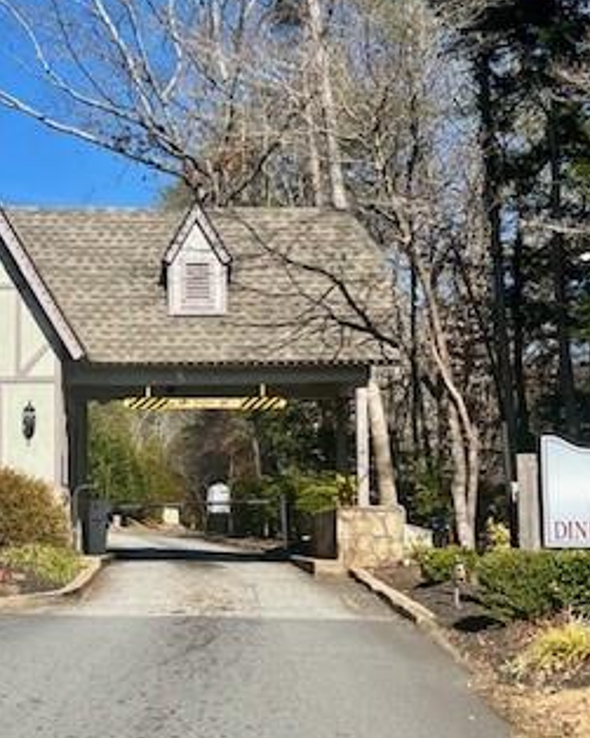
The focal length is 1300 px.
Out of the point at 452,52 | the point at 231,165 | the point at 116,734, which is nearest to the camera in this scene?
the point at 116,734

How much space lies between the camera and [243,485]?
136 ft

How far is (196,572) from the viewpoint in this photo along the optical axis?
857 inches

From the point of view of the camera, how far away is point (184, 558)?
26472 mm

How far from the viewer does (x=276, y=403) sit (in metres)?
27.2

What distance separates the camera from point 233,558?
27709 millimetres

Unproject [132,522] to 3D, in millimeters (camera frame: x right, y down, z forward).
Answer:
(-6397, 6071, 50622)

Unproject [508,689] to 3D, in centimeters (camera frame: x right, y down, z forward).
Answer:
(166, 250, 1010)

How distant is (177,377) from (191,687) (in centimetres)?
1459

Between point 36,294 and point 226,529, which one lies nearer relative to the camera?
point 36,294

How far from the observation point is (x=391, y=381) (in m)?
32.1

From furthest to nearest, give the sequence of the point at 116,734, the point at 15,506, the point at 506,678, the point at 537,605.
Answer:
the point at 15,506 > the point at 537,605 > the point at 506,678 > the point at 116,734

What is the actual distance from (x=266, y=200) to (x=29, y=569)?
72.9 ft

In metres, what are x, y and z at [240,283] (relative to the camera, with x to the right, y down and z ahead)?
(-1.08, -1.70, 25.77)

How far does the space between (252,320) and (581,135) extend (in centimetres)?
693

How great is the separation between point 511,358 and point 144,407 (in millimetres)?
7801

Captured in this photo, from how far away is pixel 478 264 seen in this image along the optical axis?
2759 cm

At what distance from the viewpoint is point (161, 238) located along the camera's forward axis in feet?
88.8

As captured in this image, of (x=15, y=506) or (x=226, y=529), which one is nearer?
(x=15, y=506)

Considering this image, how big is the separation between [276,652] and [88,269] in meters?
15.2

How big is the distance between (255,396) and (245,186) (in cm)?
1080

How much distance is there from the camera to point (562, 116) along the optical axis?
2301cm

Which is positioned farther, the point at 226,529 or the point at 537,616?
the point at 226,529
